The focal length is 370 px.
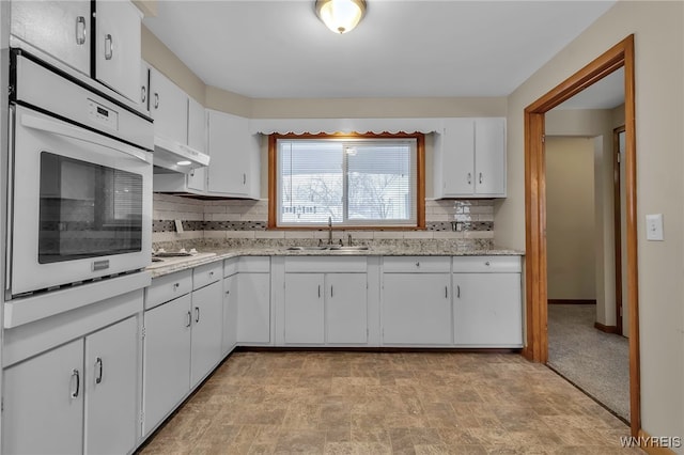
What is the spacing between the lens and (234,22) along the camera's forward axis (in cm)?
233

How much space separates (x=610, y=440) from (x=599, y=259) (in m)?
2.59

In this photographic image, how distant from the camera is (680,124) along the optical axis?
5.41 feet

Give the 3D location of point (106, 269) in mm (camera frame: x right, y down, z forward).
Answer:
(-893, 160, 1403)

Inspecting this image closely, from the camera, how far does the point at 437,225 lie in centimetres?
383

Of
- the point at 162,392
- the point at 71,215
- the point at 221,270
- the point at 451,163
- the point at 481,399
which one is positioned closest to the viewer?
the point at 71,215

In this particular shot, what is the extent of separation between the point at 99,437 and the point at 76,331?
0.47 metres

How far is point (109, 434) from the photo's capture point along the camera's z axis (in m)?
1.51

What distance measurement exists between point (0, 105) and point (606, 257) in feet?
15.5

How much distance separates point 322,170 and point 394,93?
1049 millimetres

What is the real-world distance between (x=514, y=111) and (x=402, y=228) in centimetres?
150

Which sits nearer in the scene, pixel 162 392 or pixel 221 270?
pixel 162 392

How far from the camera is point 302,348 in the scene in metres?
3.30

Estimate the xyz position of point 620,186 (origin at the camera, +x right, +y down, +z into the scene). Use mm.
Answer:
(2841, -420, 3777)

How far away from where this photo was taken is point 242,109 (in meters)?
3.57

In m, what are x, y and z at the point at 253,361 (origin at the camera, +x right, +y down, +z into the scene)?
(-0.73, 1.10, 3.05)

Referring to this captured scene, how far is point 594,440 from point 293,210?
297 cm

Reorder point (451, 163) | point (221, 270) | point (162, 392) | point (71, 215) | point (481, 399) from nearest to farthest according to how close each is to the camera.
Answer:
point (71, 215), point (162, 392), point (481, 399), point (221, 270), point (451, 163)

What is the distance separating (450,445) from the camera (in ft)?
6.15

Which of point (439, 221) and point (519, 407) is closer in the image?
point (519, 407)

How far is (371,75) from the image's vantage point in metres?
3.11

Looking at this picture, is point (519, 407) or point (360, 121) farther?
point (360, 121)

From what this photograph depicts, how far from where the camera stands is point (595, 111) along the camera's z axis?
3.89 m
